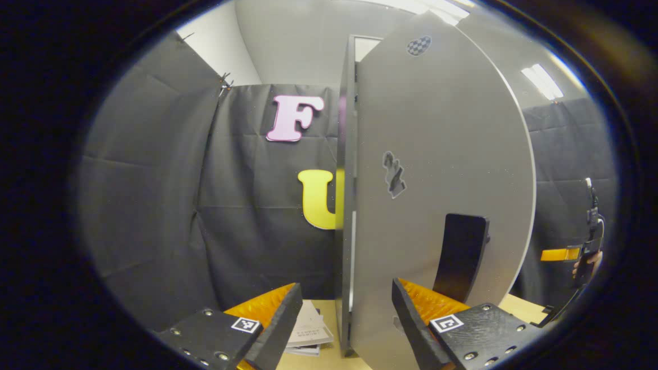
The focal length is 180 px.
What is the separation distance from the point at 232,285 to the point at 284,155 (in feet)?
2.81

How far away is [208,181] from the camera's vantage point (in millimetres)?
801

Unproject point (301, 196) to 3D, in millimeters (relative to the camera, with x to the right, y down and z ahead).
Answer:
(-141, 67, 906)

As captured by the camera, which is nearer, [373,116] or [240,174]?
[373,116]

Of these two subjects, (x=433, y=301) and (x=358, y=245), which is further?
(x=358, y=245)

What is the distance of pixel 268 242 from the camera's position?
838 millimetres

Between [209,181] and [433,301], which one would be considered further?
[209,181]

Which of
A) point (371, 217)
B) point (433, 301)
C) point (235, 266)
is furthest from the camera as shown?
point (235, 266)

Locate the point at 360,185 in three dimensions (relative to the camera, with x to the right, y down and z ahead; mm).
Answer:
(54, 1, 312)

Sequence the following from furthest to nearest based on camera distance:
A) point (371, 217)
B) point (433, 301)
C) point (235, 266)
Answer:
1. point (235, 266)
2. point (371, 217)
3. point (433, 301)

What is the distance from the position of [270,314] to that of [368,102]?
14.08 inches

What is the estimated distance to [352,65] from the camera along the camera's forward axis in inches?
12.88

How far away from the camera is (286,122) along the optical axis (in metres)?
0.94

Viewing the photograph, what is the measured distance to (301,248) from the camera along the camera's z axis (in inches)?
34.12

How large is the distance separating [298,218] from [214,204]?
45.8 cm

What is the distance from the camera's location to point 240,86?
3.031 ft

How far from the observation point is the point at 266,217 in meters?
0.86

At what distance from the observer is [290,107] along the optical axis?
0.95 m

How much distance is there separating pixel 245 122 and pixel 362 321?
3.619 ft

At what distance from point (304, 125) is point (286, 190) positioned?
421 mm

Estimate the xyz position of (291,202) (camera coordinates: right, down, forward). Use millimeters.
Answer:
(-189, 99, 894)

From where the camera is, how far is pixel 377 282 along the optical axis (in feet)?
0.82
